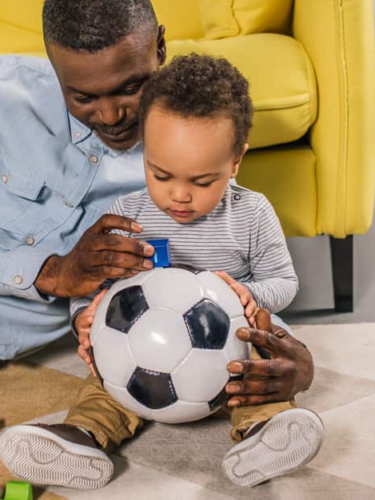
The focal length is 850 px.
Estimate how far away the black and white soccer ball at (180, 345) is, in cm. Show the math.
Opposite edges: (91, 348), (251, 349)
Actual size ≈ 23.0 cm
Size in pixels = √((251 - 91)² + (349 - 348)²) = 160 px
Depth = focal length × actual size / size in pixels = 850 × 23.0 / 160 = 122.2 cm
